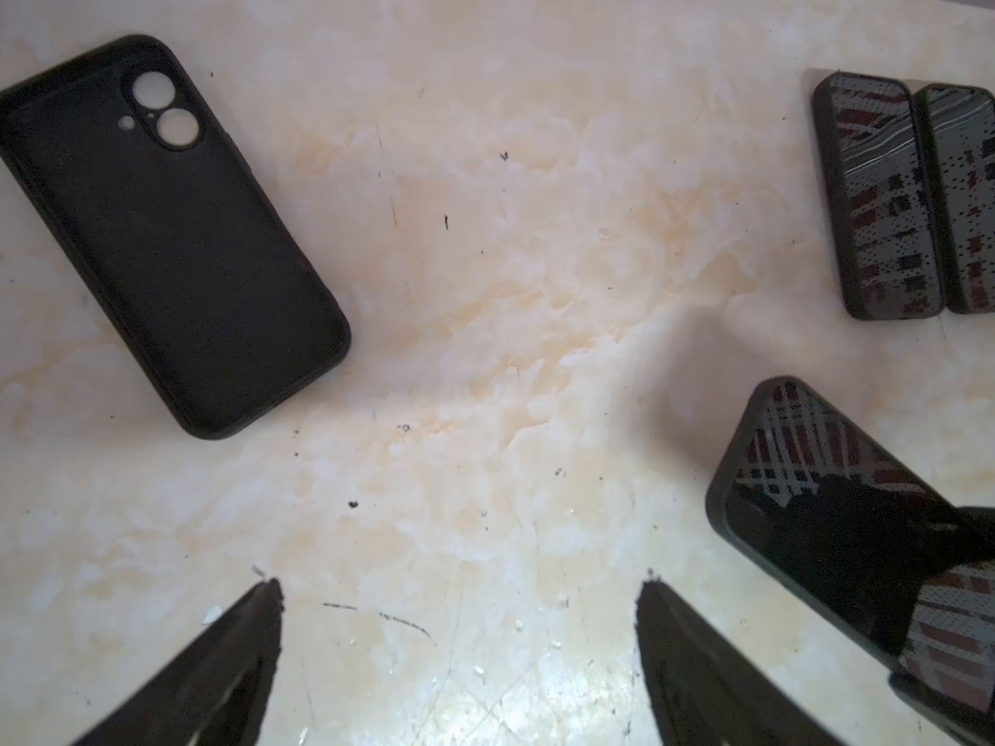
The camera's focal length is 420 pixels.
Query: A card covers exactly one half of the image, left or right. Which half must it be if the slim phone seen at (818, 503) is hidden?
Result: Right.
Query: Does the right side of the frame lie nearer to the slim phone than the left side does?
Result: Yes.
